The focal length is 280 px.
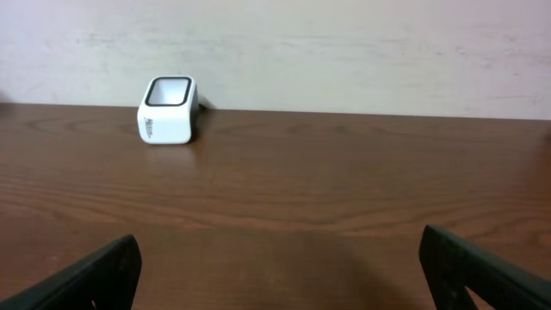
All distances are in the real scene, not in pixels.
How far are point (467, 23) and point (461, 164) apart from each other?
0.268m

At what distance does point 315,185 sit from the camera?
386 millimetres

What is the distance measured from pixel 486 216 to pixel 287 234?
24.5 cm

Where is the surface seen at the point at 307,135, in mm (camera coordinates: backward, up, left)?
(-513, 33, -64)

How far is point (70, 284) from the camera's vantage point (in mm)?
66

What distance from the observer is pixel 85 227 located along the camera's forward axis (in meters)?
0.318

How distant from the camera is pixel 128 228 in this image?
0.317m

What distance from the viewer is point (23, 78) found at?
23.81 inches

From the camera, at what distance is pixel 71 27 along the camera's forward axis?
1.777 ft

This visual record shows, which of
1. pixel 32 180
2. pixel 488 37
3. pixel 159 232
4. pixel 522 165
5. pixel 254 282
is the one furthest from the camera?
pixel 488 37

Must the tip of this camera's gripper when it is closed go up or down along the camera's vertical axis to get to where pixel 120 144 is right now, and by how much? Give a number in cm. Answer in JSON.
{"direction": "up", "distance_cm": 5.1}

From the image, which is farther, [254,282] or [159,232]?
[159,232]

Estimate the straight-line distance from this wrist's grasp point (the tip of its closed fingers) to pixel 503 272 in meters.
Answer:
0.062

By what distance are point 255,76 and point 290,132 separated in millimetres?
146

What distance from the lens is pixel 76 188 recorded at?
1.243 ft

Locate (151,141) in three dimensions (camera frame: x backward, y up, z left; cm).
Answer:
(-47.3, 2.1, 20.5)

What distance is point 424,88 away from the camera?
564 mm

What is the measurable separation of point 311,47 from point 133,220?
425 mm

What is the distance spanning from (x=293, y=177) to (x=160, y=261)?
20.1cm

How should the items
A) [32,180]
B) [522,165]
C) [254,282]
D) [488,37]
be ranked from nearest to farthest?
[254,282] → [32,180] → [522,165] → [488,37]

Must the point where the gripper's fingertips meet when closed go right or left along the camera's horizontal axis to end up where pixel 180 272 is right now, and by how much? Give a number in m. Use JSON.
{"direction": "left", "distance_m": 0.089}

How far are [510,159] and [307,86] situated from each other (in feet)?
1.211

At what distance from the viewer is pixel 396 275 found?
0.266 metres

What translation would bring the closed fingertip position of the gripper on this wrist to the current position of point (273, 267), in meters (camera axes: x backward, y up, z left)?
(-0.180, -0.077, -0.001)

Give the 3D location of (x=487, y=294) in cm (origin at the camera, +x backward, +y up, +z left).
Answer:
(-6.6, -3.4, -5.1)

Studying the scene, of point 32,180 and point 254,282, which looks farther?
point 32,180

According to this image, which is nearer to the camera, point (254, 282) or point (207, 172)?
point (254, 282)
